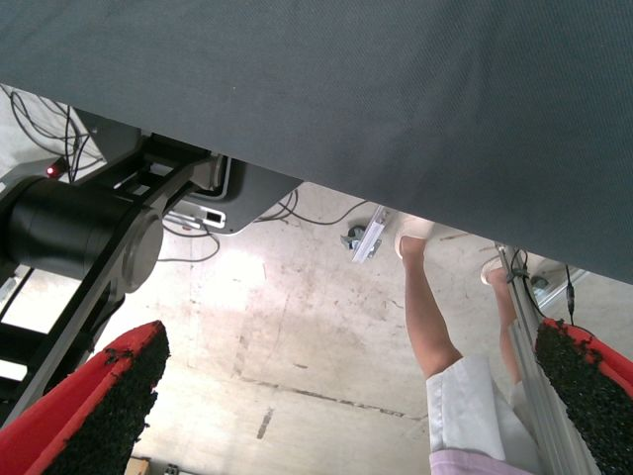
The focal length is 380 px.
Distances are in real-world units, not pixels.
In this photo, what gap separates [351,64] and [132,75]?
0.110 m

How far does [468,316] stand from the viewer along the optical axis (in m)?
1.702

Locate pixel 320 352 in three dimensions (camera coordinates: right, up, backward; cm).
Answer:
(2.2, -57.1, -203.0)

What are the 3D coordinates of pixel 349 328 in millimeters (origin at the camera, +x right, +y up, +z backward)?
(158, -399, -1846)

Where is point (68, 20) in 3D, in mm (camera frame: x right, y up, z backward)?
(-115, 105, -175)

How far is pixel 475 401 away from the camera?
2.583ft

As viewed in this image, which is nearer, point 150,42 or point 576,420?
point 576,420

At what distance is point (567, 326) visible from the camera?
0.087m

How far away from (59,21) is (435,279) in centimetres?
154.8

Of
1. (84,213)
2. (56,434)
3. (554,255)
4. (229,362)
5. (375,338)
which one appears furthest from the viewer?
(229,362)

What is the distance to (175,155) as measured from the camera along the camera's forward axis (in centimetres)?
78.9

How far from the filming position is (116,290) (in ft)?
1.598

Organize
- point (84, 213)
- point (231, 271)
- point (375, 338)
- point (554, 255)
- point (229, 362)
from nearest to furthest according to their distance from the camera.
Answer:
point (554, 255)
point (84, 213)
point (231, 271)
point (375, 338)
point (229, 362)

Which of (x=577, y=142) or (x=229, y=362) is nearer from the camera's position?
(x=577, y=142)

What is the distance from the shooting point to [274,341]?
2012 mm

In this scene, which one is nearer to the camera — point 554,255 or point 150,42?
point 150,42

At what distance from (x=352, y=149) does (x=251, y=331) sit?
187.2 cm

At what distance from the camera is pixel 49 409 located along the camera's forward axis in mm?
65

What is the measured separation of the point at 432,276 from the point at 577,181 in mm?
1422

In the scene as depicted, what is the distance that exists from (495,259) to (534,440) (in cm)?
77.9

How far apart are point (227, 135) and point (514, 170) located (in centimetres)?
15.3

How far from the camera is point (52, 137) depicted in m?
1.272

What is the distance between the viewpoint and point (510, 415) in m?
0.795
